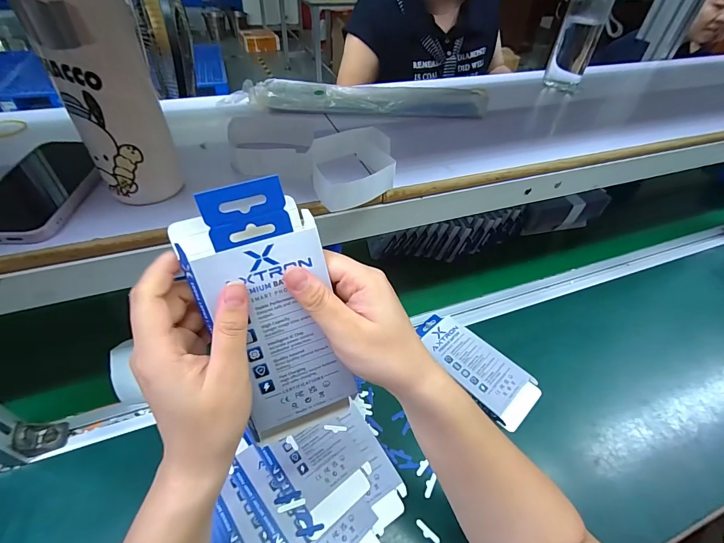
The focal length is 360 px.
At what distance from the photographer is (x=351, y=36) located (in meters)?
0.88

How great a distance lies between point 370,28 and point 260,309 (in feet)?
2.88

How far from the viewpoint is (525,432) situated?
1.408 feet

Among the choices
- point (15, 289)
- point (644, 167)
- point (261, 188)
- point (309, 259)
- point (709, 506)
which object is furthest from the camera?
point (644, 167)

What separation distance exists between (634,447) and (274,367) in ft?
1.45

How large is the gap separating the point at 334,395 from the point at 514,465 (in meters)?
0.15

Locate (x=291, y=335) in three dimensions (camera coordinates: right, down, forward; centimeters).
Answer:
(-4.9, 4.4, 24.6)

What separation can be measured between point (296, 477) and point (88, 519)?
209 millimetres

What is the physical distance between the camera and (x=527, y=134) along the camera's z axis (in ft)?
2.35

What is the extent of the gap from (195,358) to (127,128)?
0.625ft

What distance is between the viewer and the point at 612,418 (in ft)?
1.48

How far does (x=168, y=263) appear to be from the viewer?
214 millimetres

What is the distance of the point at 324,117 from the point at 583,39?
1.397 feet

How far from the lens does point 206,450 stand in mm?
211

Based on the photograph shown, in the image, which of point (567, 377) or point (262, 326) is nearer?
point (262, 326)

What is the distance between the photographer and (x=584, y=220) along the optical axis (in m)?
0.72

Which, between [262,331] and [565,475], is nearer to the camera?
[262,331]

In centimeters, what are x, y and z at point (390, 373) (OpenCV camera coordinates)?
(1.9, 6.8, 24.0)

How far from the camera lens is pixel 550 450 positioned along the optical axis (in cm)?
42.5

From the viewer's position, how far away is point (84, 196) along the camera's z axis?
12.45 inches

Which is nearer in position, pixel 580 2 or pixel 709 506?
pixel 709 506

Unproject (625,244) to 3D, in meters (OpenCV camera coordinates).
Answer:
(0.568, -0.058, 0.772)

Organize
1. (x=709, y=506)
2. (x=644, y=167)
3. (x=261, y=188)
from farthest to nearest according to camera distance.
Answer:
(x=644, y=167) → (x=709, y=506) → (x=261, y=188)
